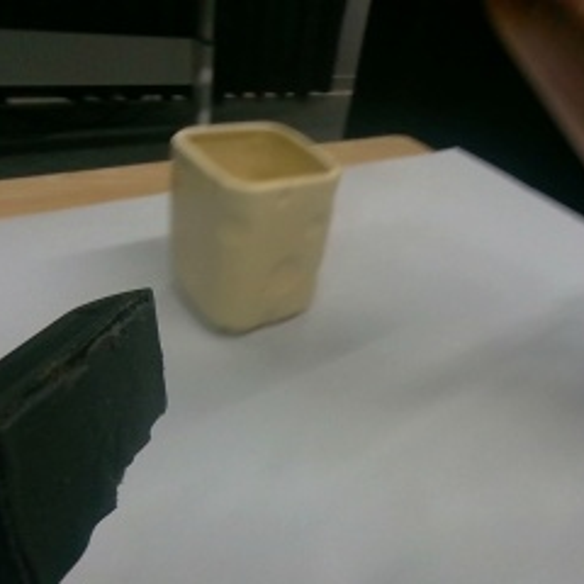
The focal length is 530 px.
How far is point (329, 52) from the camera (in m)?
2.504
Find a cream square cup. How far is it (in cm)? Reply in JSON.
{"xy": [227, 256], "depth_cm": 30.7}
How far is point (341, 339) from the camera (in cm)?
37.2
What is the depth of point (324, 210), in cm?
32.9
